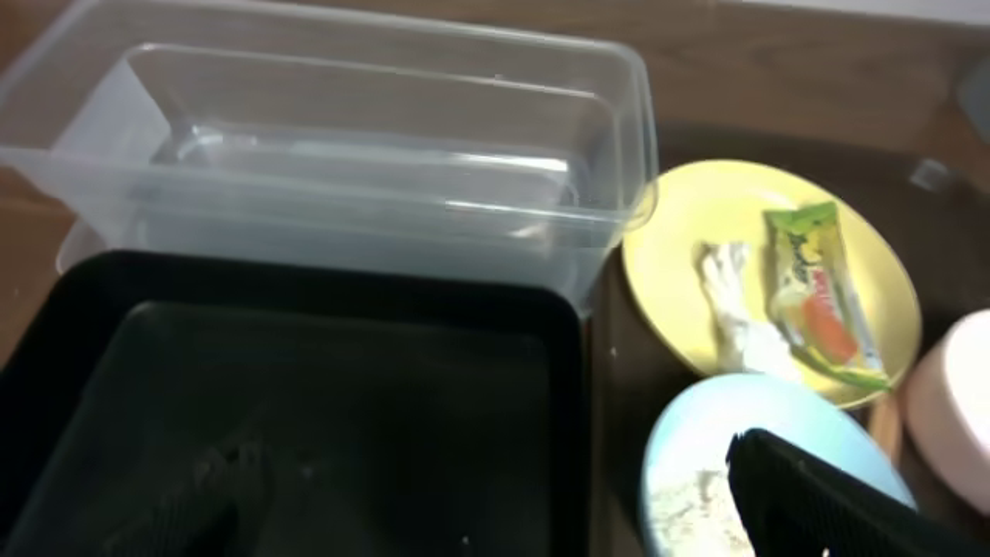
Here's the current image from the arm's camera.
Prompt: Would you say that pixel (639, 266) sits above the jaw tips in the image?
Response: Yep

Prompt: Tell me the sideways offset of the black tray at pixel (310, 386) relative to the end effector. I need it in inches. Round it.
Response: 4 in to the left

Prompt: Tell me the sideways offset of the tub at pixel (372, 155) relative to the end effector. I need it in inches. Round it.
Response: 4 in to the left

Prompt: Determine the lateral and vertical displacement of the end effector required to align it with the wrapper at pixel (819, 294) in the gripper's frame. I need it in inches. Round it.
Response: 8 in to the right, 3 in down

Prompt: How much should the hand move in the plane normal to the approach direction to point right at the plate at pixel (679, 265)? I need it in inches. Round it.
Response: 5 in to the right, 3 in down

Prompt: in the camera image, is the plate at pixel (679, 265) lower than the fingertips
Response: Nope

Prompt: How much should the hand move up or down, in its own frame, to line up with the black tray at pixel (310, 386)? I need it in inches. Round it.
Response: 4 in down

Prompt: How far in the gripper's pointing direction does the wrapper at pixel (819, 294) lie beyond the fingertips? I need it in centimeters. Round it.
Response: Approximately 21 cm

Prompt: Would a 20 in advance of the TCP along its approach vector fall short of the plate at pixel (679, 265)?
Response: Nope

